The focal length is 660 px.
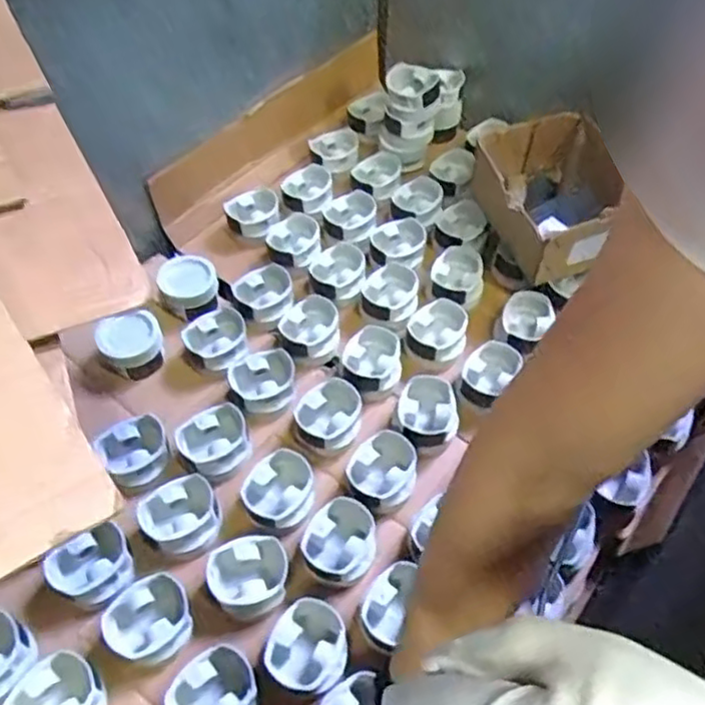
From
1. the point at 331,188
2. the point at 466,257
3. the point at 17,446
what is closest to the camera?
the point at 17,446

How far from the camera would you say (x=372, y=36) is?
1.06 metres

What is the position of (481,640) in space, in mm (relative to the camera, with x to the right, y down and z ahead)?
(51, 115, 263)

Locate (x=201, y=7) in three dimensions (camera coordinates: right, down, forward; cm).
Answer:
(-19.8, -45.4, 86.7)

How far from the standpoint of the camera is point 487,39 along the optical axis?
982 millimetres

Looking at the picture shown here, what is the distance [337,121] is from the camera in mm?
1100

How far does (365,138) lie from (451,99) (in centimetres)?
14.3

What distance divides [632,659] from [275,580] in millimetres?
475

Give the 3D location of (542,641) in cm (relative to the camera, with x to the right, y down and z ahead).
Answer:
(7.1, 10.7, 24.5)

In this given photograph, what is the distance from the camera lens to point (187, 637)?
615 millimetres

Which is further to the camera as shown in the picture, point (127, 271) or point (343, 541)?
point (343, 541)

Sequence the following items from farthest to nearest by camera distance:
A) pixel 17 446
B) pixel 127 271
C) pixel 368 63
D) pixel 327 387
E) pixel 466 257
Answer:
pixel 368 63, pixel 466 257, pixel 327 387, pixel 127 271, pixel 17 446

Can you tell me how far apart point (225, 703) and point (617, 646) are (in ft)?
1.42

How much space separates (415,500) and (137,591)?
29.9 cm

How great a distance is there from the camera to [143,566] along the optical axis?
2.243ft

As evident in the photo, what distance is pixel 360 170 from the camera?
97.8 cm

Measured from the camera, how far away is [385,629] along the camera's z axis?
2.049ft

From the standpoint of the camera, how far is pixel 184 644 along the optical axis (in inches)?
24.18

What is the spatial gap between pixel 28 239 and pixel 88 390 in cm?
37.5

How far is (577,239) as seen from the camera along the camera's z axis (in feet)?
2.55

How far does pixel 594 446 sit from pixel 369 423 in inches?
17.88

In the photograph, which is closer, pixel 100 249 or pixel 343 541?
pixel 100 249

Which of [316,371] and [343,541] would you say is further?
[316,371]
